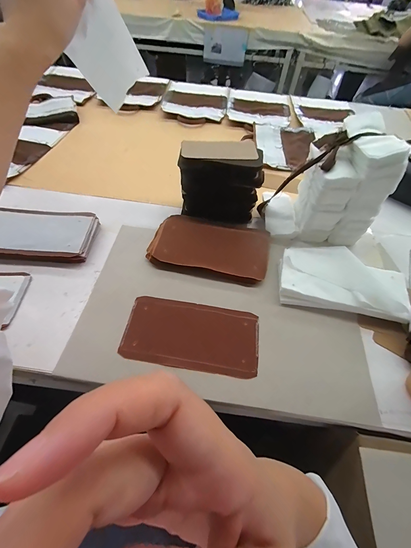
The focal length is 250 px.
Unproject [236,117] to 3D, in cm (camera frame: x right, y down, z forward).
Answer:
(11.6, -58.2, 91.4)

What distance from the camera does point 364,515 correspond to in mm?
369

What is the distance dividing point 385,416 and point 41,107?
127.5cm

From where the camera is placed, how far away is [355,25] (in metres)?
1.722

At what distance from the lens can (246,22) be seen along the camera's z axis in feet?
5.517

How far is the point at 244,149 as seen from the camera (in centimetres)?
53.3

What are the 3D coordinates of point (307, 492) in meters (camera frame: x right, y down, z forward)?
(0.097, 0.207, 0.232)

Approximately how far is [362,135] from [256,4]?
245.0 centimetres

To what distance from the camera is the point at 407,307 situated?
462 millimetres

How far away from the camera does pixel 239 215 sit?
62.6 centimetres

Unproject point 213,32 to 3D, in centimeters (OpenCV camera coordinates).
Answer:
(5.3, -158.3, 160.5)

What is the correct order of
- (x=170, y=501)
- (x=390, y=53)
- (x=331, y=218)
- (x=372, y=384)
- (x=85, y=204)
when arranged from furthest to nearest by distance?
(x=390, y=53) → (x=85, y=204) → (x=331, y=218) → (x=372, y=384) → (x=170, y=501)

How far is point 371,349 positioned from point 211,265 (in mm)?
354

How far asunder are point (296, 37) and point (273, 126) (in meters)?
1.341

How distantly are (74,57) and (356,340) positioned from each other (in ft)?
2.246

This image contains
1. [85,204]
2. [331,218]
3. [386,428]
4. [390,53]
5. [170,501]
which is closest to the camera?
[170,501]

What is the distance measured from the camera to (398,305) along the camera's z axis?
46.8 centimetres

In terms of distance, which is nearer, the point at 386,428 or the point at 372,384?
the point at 386,428

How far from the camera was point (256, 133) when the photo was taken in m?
0.840

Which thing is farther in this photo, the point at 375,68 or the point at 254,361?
the point at 375,68

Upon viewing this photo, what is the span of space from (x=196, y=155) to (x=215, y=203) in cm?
11.9

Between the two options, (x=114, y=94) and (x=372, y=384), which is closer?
(x=372, y=384)

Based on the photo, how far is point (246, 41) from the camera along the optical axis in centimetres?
164.6
